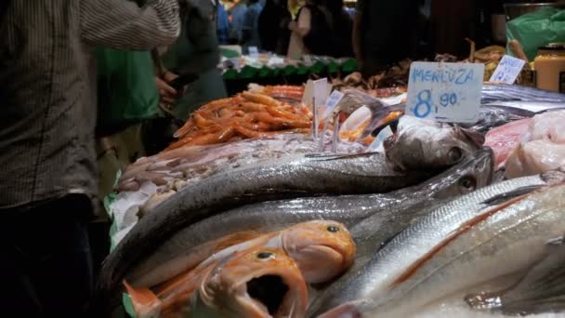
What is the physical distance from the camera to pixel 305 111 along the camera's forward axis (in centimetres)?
350

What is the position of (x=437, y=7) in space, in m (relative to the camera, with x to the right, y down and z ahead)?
(1.54, -1.50, 6.03)

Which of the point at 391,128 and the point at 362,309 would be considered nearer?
the point at 362,309

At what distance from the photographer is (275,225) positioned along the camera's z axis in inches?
56.8

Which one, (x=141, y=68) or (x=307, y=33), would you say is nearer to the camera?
(x=141, y=68)

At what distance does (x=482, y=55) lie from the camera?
16.2 feet

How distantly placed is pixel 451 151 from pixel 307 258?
0.60 m

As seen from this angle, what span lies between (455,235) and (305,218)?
0.43 meters

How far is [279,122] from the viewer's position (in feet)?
10.7

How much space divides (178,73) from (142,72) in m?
1.42

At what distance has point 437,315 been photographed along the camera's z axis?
1.03 meters

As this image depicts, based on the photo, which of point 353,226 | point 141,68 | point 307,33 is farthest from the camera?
point 307,33

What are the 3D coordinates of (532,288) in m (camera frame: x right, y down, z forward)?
(0.42, 0.22, 1.02)

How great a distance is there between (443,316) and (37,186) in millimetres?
2218

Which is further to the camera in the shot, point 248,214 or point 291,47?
point 291,47

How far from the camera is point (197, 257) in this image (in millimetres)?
1519

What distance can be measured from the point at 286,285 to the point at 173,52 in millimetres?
4153

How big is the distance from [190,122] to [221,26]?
7.54 meters

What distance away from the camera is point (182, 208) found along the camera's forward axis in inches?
62.8

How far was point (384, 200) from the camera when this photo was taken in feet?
4.79

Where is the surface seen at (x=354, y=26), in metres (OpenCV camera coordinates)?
(0.76, -1.40, 6.41)

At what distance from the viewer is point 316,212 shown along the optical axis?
56.2 inches

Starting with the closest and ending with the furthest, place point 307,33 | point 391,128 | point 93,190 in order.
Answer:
point 391,128, point 93,190, point 307,33
